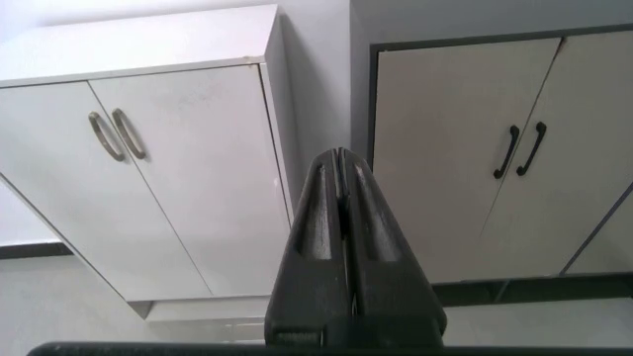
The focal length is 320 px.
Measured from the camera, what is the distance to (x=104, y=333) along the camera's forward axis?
947mm

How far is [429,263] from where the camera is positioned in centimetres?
86.7

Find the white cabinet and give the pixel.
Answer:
(178, 178)
